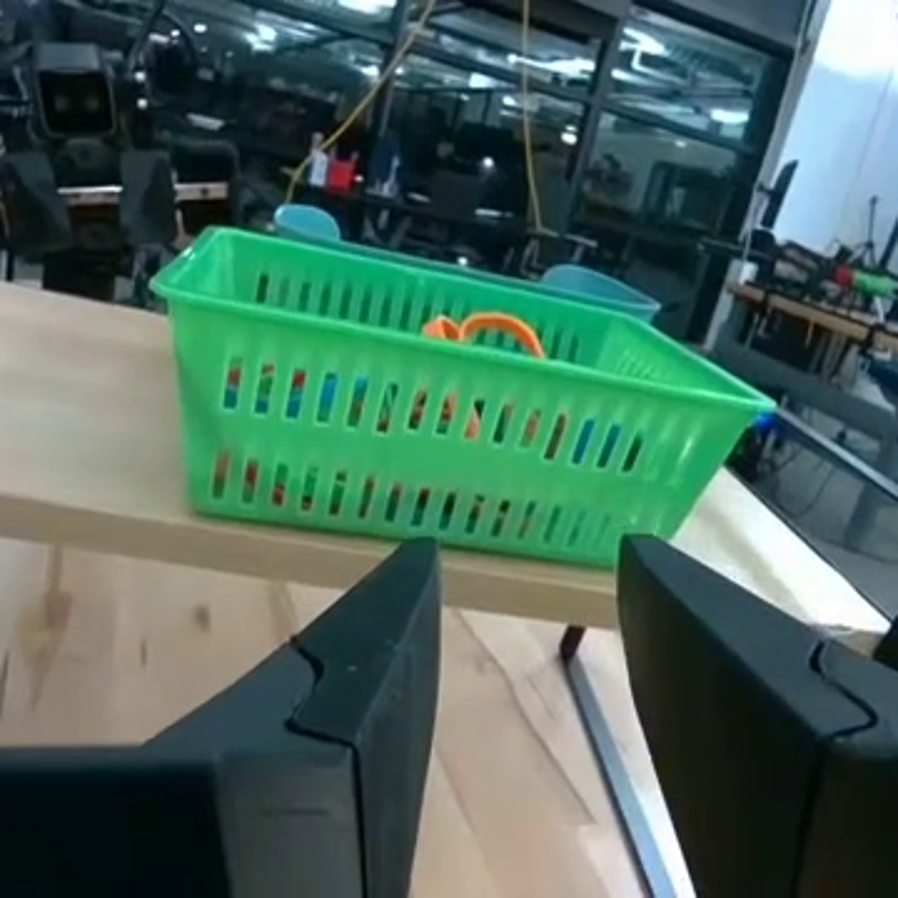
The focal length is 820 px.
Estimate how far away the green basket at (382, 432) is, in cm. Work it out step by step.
True span ≈ 13.6 cm
Edge pixels: (179, 366), (732, 443)
Span in pixels = √((732 - 179)² + (443 - 366)²) = 558 px
Depth = focal length · true span / span in pixels = 820 · 13.6 / 558 = 20.0 cm
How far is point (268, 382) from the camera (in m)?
0.188
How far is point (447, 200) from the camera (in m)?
4.638
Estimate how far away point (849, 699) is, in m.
0.065
